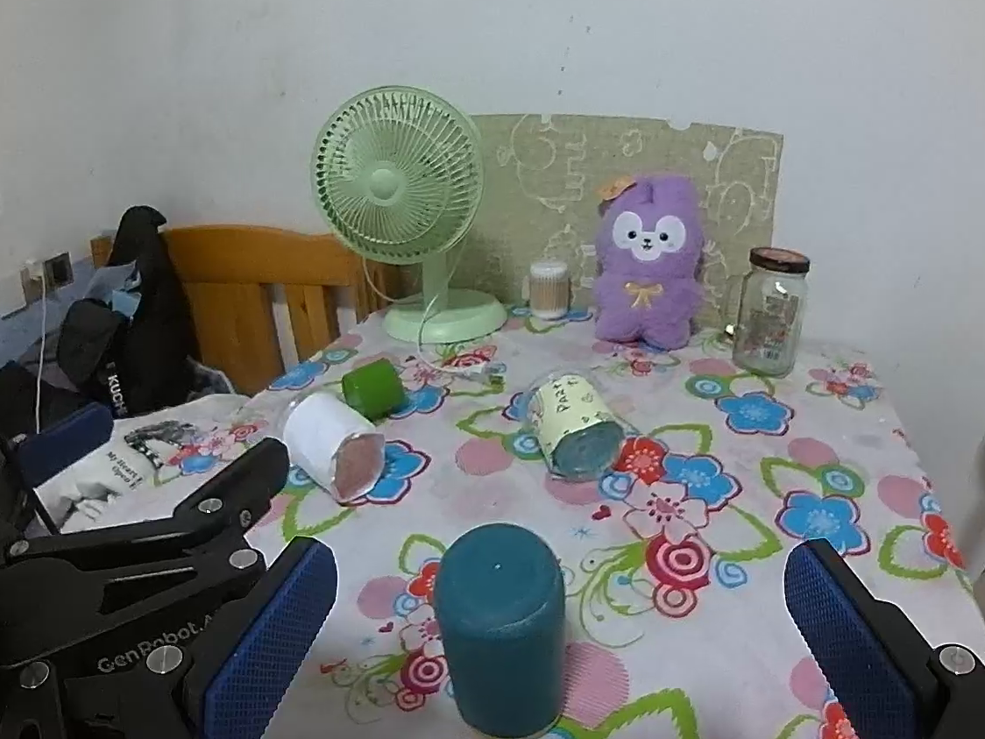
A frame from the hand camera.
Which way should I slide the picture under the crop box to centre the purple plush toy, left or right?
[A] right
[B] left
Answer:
B
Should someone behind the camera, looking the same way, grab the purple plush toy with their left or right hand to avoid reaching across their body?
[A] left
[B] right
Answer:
B
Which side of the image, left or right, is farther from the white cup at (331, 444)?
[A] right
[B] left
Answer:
A
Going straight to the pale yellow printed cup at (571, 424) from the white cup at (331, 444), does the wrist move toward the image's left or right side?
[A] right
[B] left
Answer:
A
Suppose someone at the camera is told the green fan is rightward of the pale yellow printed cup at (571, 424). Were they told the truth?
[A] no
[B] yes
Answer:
A
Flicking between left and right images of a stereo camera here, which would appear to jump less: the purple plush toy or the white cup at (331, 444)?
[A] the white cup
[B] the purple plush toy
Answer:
B
